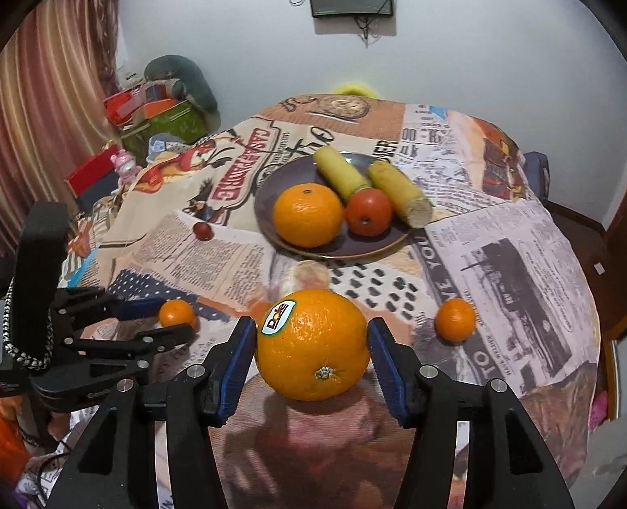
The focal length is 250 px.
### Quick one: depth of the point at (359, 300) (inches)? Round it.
8in

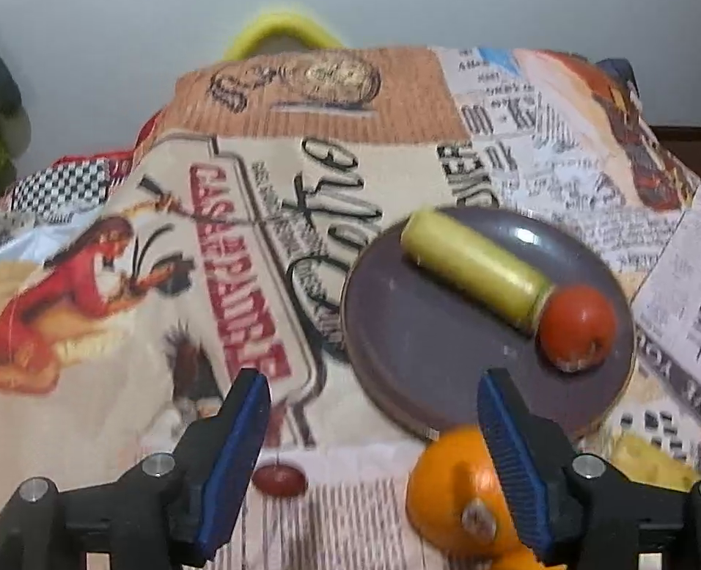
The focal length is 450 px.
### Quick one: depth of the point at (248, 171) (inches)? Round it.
17in

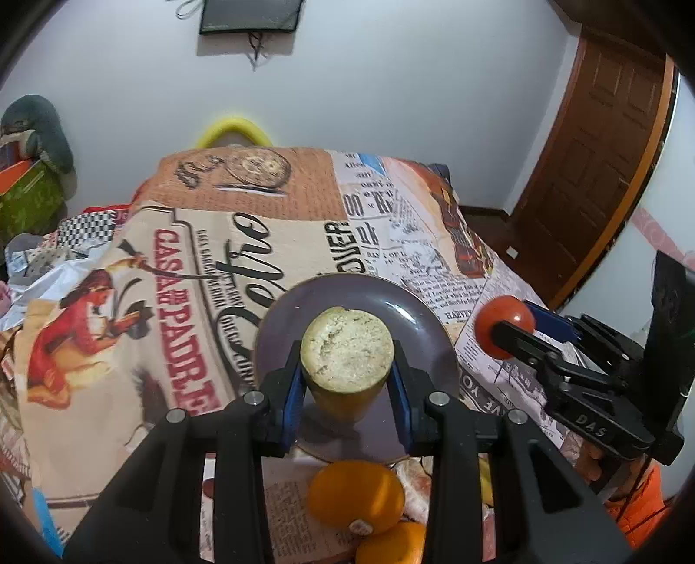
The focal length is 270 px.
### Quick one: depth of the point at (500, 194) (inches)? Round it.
74in

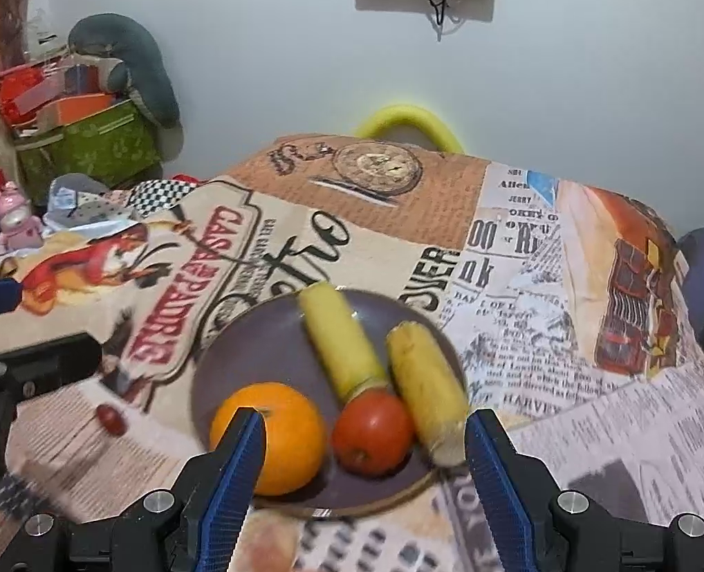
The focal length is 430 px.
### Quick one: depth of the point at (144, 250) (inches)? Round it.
17in

